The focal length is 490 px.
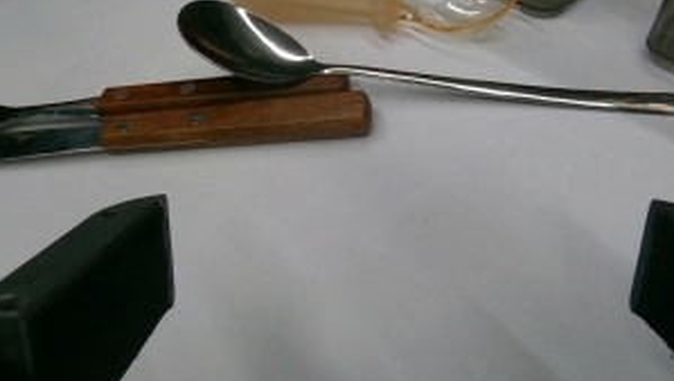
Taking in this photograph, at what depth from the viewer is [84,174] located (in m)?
0.179

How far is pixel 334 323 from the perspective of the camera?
0.430 feet

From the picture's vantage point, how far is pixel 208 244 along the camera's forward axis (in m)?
0.152

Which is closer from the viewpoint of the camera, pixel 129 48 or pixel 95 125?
pixel 95 125

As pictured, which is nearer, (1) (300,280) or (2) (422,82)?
(1) (300,280)

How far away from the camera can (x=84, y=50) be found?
23.3 cm

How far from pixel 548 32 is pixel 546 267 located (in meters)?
0.110

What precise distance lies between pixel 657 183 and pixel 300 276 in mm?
110

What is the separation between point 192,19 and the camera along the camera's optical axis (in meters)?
0.172

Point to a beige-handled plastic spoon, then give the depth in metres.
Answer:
(325, 1), 0.211 metres

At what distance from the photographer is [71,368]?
6.5 cm

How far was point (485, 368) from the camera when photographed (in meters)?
0.119

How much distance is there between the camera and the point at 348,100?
0.170 metres

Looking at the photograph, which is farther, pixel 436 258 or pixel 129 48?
pixel 129 48

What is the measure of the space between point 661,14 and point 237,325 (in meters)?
0.175

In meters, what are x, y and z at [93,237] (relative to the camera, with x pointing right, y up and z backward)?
(-0.037, -0.007, -0.075)

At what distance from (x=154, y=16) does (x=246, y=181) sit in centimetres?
13.0

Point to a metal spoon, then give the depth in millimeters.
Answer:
(246, 41), 174 millimeters

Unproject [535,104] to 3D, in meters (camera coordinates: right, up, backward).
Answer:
(0.071, 0.030, -0.171)
